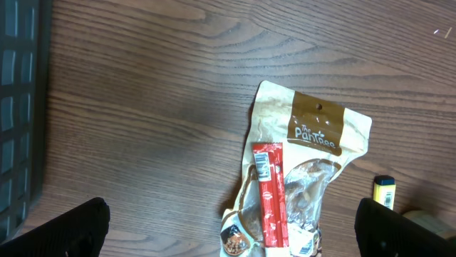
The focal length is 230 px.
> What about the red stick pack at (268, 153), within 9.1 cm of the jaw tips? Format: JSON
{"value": false}
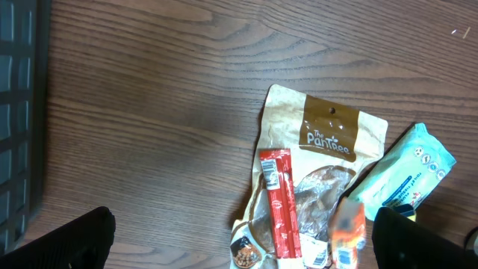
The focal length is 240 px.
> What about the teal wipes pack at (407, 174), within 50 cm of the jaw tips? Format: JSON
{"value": true}
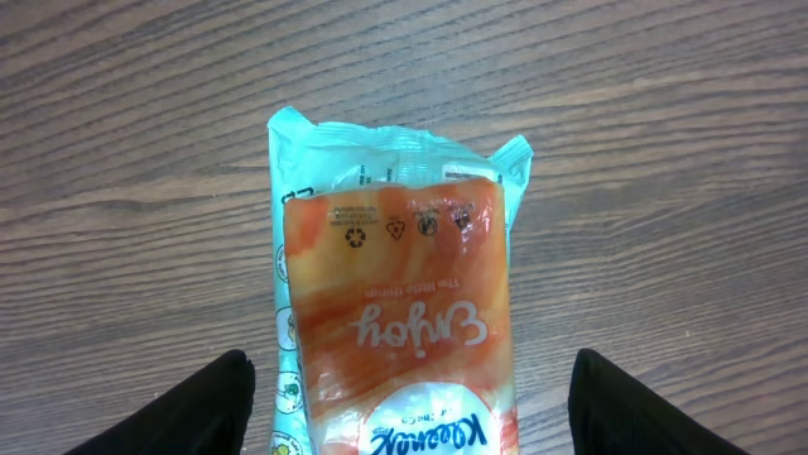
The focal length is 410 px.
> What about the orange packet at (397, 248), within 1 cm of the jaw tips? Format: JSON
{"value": false}
